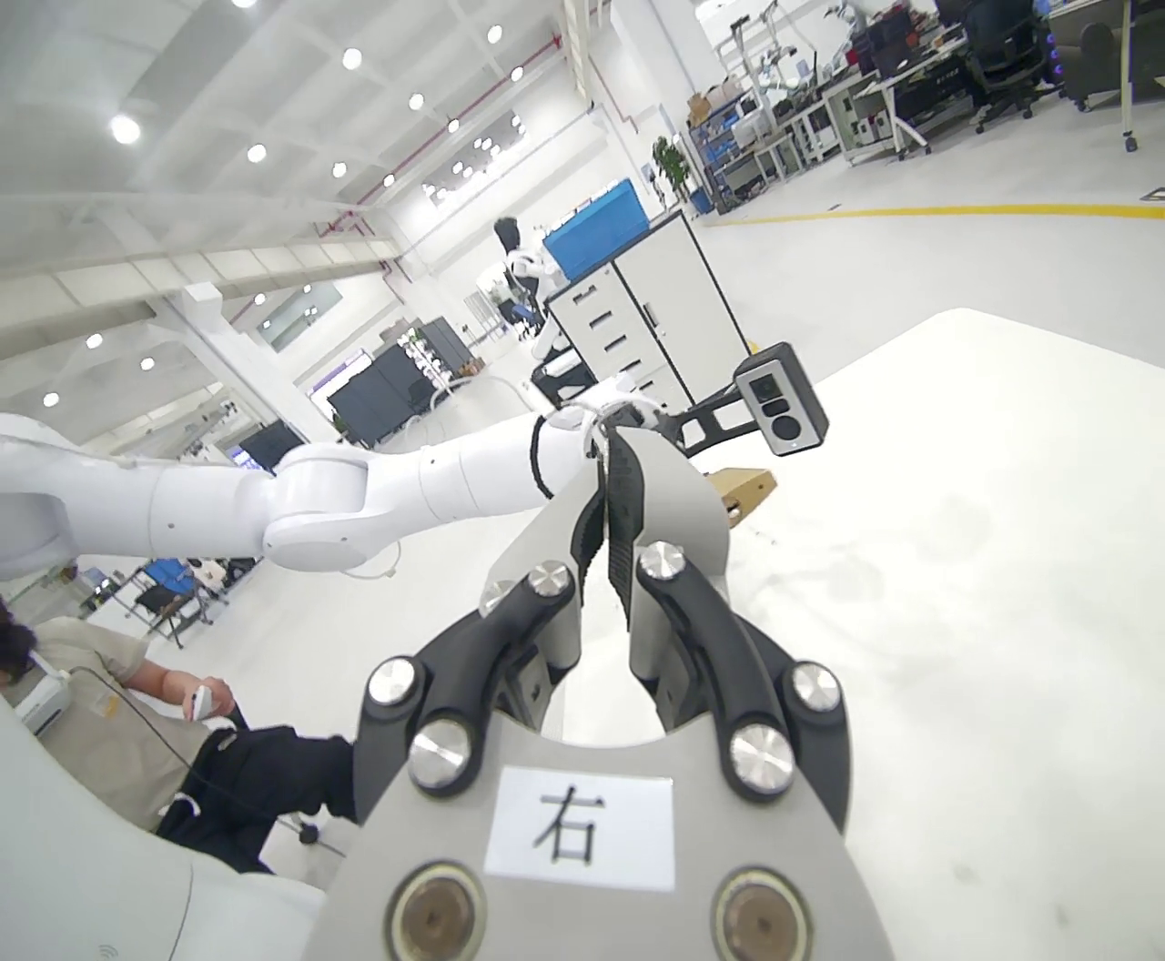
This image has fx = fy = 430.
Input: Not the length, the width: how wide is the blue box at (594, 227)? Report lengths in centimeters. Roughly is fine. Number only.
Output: 23
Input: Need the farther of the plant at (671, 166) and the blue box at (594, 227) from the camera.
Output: plant
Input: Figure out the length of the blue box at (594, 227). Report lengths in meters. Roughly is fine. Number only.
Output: 0.45
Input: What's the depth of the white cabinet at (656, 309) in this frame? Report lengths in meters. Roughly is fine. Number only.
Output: 2.00
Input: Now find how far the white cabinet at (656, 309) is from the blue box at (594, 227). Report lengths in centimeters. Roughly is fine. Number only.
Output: 45
